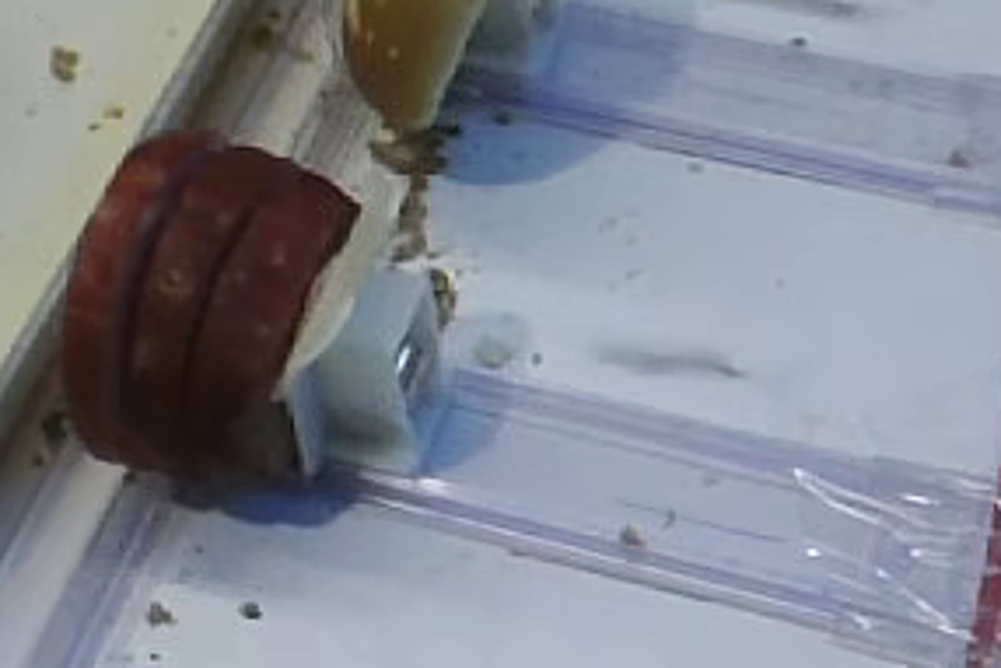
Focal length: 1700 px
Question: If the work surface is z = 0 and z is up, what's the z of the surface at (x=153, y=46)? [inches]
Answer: 0.0 inches

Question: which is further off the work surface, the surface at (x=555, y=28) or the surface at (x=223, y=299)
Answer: the surface at (x=223, y=299)

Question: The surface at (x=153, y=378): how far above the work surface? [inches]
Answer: 1.9 inches

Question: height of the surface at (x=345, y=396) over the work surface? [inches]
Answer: 1.2 inches

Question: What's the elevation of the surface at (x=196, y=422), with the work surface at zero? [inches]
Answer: 1.6 inches

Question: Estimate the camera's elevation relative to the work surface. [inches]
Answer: 11.6 inches

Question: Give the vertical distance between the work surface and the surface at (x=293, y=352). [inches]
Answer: 1.9 inches

